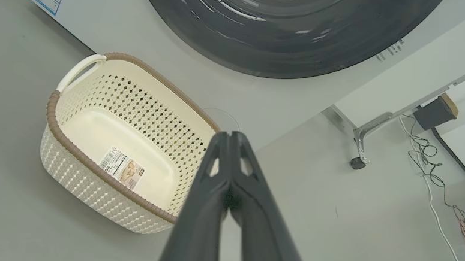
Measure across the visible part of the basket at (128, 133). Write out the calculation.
Actual size ~ 23.6 cm
Endpoints: (84, 201), (165, 79)
Size in the image = sqrt((165 - 84)**2 + (201 - 79)**2) = 146 px
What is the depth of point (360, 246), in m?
0.92
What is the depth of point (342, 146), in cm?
128.0
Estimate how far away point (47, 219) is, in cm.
40.6
